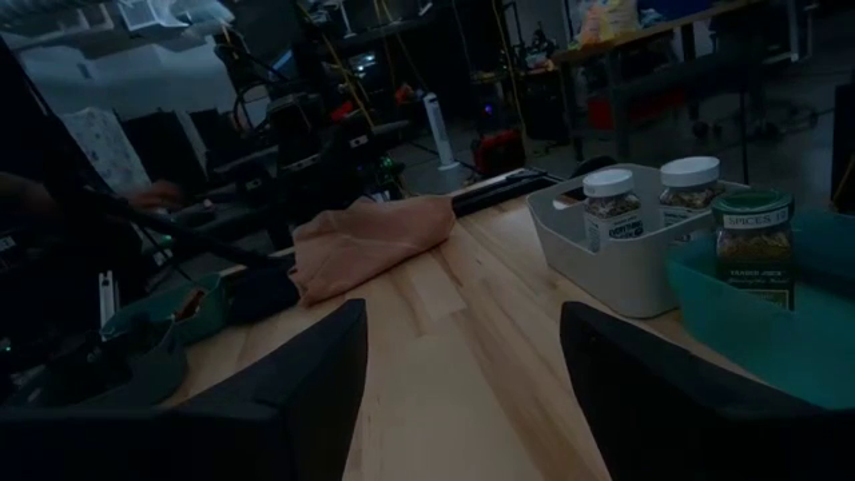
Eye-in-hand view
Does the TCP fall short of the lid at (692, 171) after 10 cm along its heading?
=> yes
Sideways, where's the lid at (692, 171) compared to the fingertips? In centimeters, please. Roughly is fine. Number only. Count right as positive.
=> 21
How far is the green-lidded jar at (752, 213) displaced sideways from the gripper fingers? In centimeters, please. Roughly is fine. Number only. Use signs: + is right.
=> 19
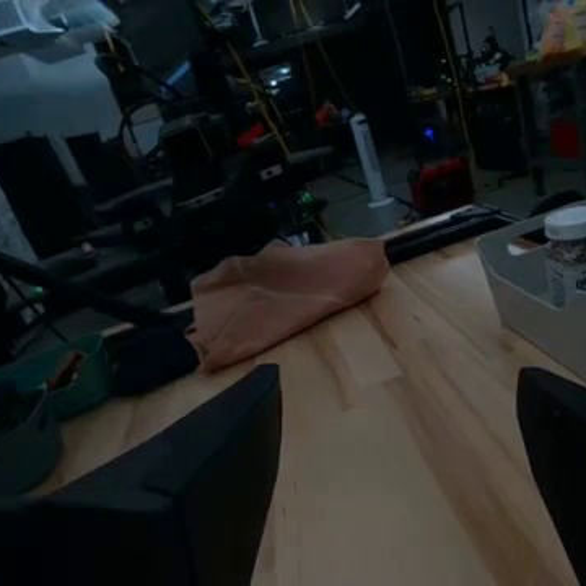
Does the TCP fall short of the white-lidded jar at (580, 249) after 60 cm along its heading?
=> no
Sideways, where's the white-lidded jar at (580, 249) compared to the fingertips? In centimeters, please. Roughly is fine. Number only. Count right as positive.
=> 16
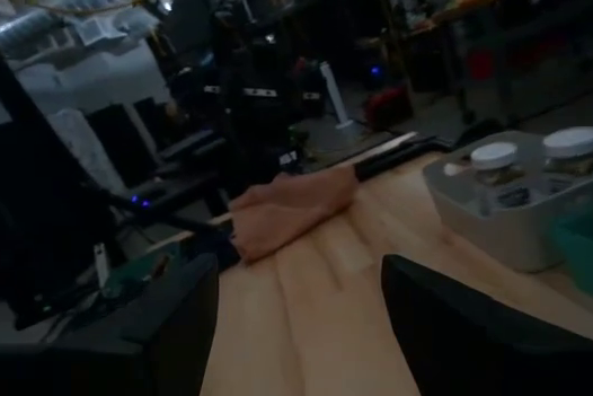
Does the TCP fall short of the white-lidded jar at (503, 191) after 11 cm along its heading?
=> yes
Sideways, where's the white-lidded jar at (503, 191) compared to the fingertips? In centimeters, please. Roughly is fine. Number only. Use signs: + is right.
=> 24
